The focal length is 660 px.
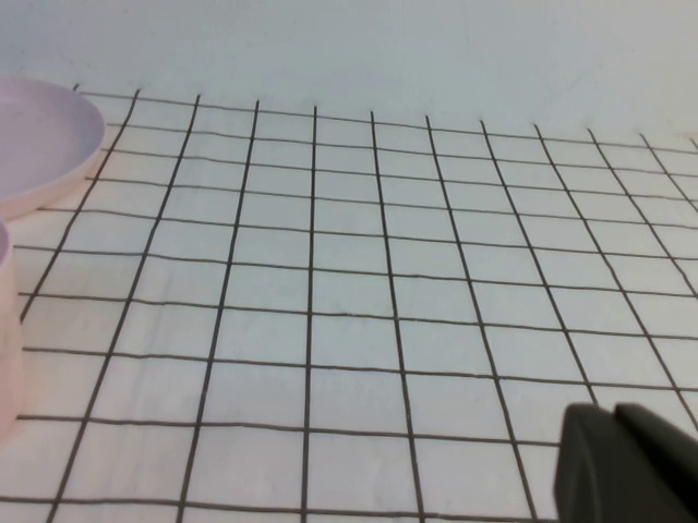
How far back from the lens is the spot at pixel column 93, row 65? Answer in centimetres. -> 55 cm, roughly.
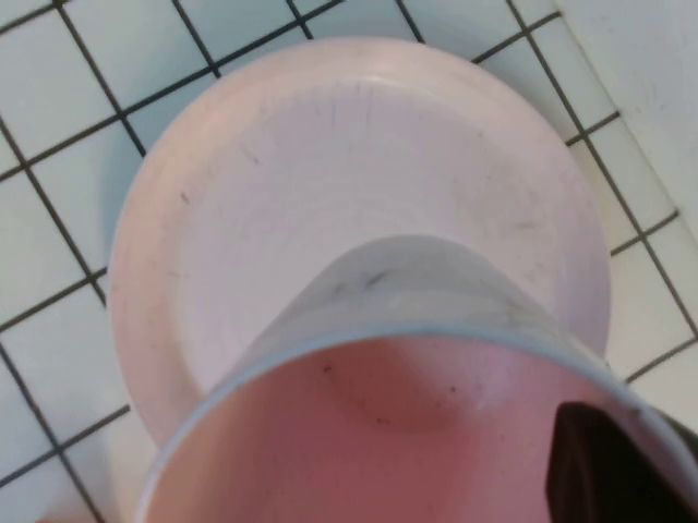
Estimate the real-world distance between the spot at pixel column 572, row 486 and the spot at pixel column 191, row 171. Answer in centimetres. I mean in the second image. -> About 22 cm.
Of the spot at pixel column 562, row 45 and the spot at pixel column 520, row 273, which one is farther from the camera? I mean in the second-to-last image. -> It's the spot at pixel column 562, row 45.
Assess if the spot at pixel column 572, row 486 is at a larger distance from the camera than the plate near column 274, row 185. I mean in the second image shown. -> No.
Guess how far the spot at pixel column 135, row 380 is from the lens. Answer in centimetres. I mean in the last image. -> Roughly 27 cm from the viewpoint.
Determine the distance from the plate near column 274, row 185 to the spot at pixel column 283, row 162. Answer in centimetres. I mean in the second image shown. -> That's roughly 1 cm.
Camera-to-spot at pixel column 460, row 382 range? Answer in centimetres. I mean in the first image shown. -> Somewhere near 35 cm.
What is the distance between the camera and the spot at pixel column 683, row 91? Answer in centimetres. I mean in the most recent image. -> Estimated at 27 cm.
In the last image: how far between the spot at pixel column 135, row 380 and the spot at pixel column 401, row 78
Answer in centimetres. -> That's roughly 17 cm.
